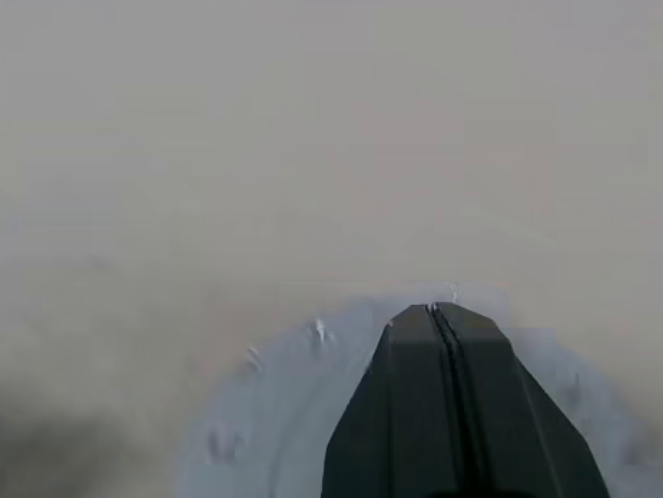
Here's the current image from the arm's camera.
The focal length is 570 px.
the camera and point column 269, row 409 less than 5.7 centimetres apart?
Nope
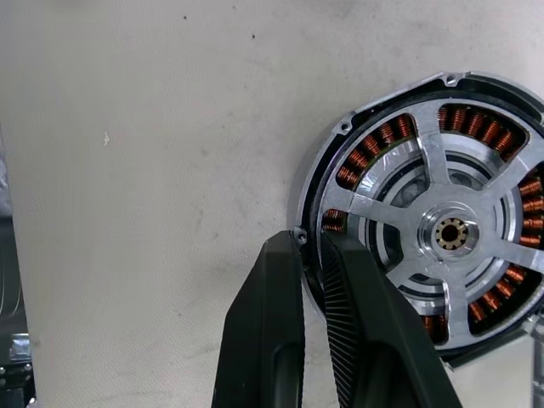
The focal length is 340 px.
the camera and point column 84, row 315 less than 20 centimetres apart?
Yep
